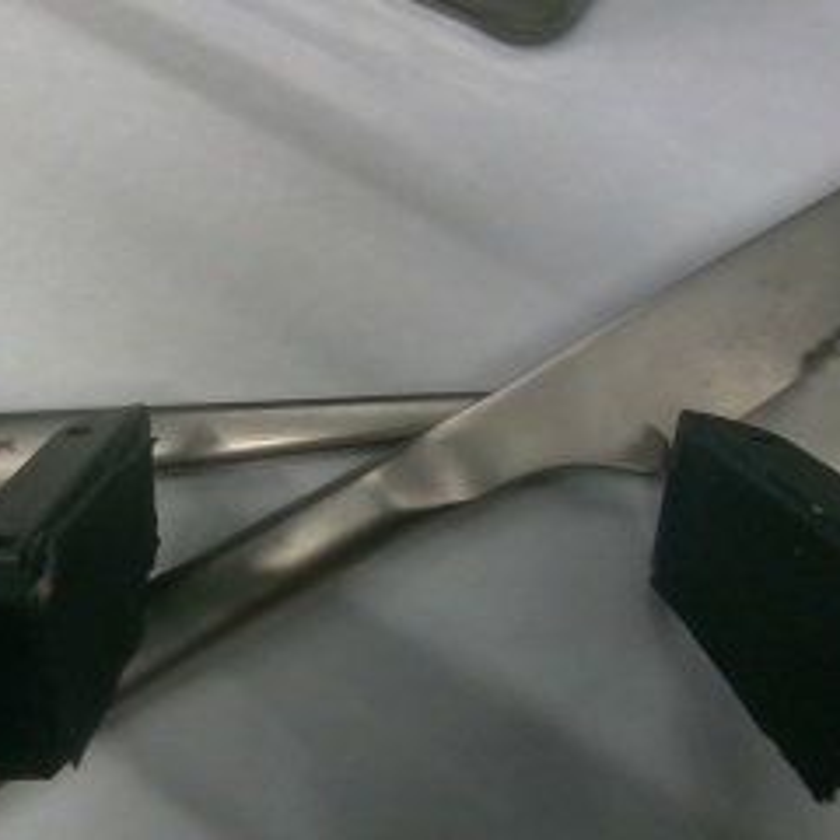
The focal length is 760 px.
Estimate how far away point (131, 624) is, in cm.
8.4
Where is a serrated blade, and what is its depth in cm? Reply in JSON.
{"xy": [705, 351], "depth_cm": 10.5}
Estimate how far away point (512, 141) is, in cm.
12.3
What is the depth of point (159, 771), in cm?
10.1
